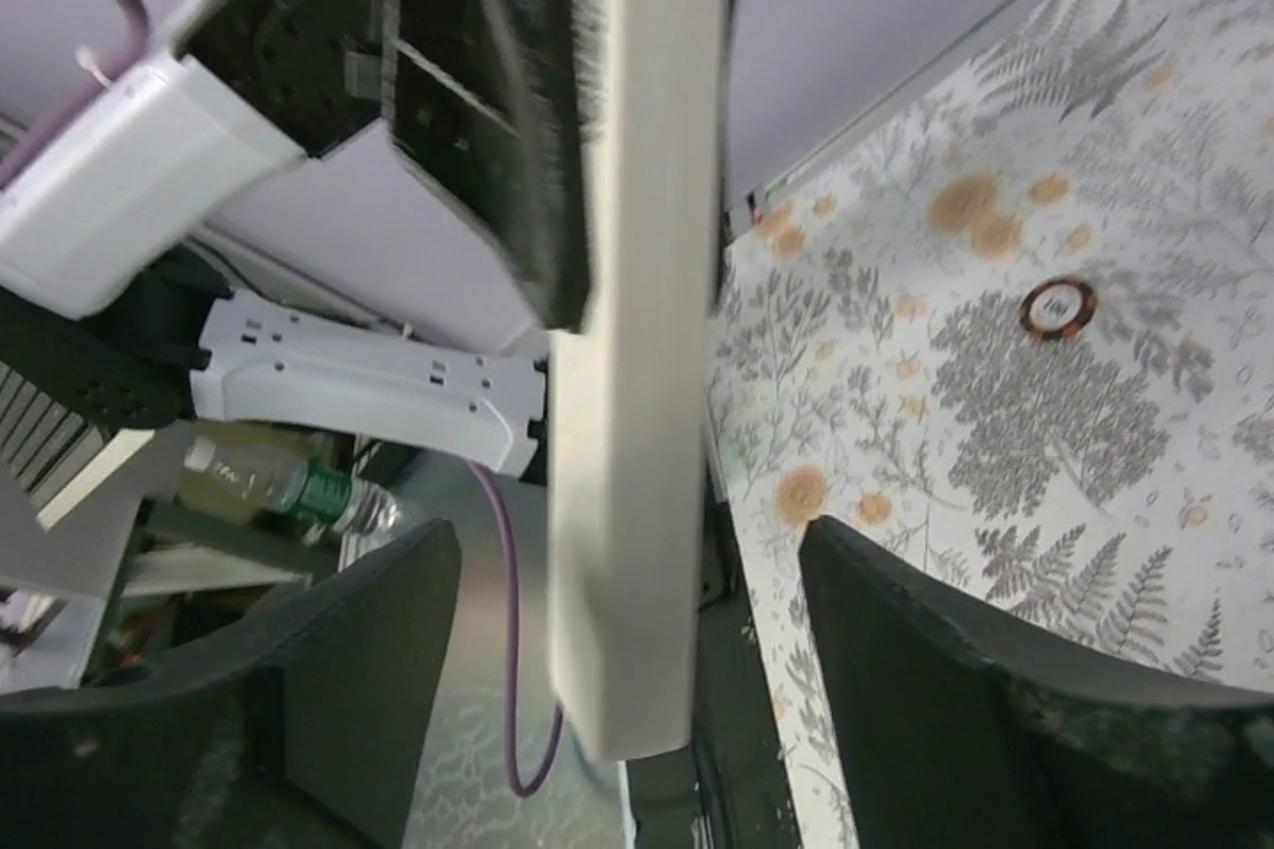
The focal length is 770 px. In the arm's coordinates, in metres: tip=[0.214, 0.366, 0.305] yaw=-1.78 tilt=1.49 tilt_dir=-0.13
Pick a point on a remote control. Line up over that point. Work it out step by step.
Remote control: at (637, 443)
Where the gripper would land: (629, 527)
Offset right in the image: about 0.019 m
Offset up in the image: about 0.004 m
Image right, in the arm's axes = (cos(yaw), sin(yaw)) = (cos(-1.78), sin(-1.78)) = (-0.208, -0.978)
Image up, in the arm's axes = (-sin(yaw), cos(yaw)) = (0.978, -0.208)
Move = offset right * image right + offset up * image up = 0.019 * (-0.208, -0.978) + 0.004 * (0.978, -0.208) = (0.000, -0.019) m
Goal = tip + move = (0.214, 0.366) + (0.000, -0.019) = (0.214, 0.347) m
Distance to move = sqrt(0.000^2 + (-0.019)^2) = 0.019 m
Lined up before moving (within 0.02 m)? 0.019 < 0.02, so yes
